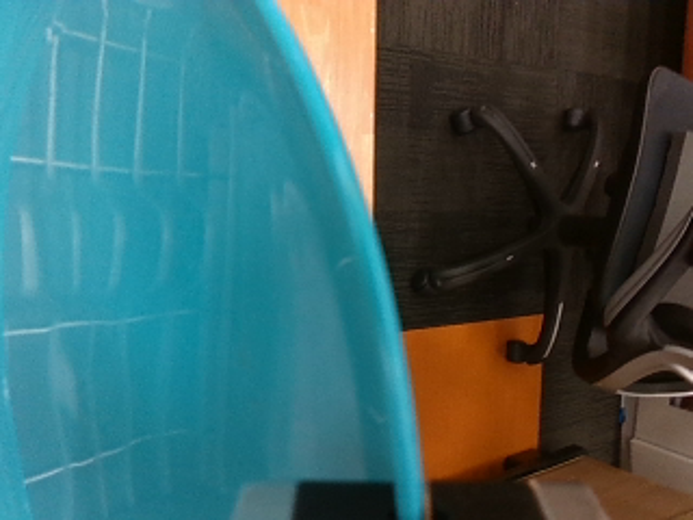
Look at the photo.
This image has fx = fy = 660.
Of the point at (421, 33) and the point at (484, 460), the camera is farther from the point at (484, 460).
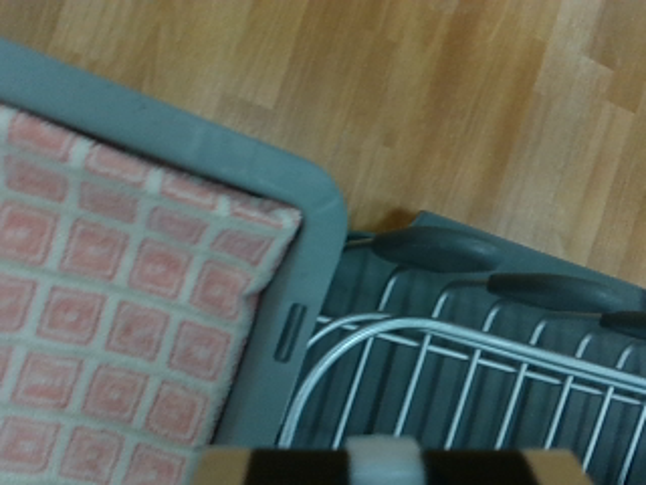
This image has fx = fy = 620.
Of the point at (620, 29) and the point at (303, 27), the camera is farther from the point at (620, 29).
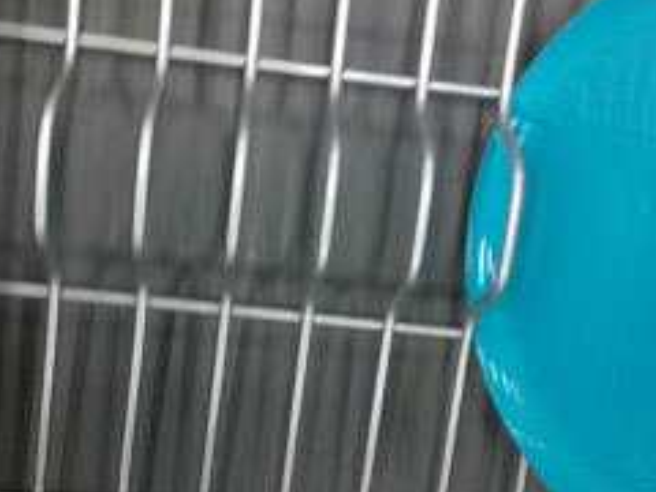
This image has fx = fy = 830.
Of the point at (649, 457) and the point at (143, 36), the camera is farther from the point at (143, 36).
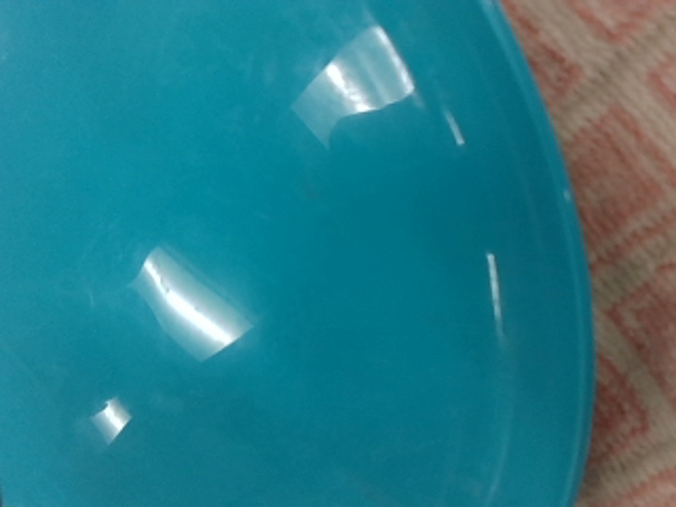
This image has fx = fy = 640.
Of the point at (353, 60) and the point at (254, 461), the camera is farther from the point at (254, 461).
